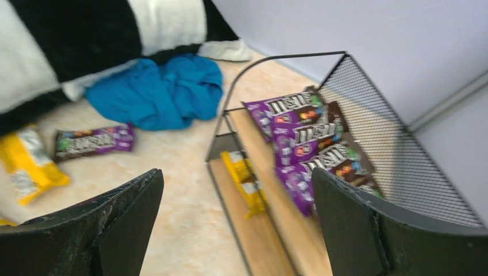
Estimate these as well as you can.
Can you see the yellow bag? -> Yes
